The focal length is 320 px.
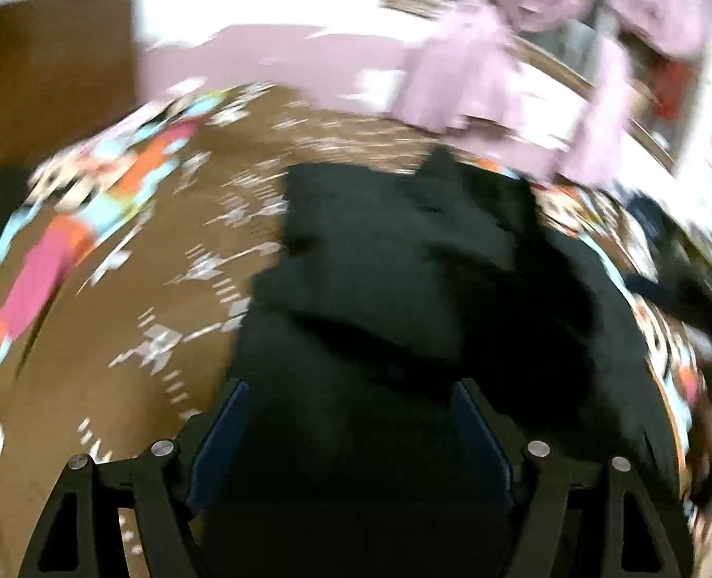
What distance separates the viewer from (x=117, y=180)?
0.457 metres

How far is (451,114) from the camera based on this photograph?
0.911 m

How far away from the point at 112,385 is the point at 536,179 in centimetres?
144.2

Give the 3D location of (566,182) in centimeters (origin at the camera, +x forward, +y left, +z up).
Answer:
(109.4, -89.9, 45.9)

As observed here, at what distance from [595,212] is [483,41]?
75.6 centimetres

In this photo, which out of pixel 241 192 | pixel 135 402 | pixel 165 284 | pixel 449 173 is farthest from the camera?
pixel 449 173

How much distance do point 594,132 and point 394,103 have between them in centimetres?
83.0

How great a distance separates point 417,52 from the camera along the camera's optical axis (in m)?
0.845

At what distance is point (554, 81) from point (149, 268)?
4.544 feet

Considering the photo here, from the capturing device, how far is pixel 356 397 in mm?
201

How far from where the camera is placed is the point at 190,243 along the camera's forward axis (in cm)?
31.4

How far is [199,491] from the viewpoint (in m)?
0.061

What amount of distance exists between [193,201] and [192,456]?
386 mm

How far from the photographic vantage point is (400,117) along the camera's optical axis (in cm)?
99.3

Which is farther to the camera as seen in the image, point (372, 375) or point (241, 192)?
point (241, 192)

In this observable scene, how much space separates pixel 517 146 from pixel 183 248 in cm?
124.2

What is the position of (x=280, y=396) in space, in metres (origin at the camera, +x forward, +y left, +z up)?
(0.187, 0.046, -0.066)

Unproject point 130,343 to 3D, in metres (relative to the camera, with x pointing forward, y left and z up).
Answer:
(0.203, 0.176, -0.042)

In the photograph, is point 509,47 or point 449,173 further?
point 509,47

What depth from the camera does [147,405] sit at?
170mm

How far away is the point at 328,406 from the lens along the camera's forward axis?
0.625 ft

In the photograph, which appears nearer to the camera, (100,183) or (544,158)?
(100,183)

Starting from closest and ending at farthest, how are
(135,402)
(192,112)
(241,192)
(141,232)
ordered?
(135,402) → (141,232) → (241,192) → (192,112)
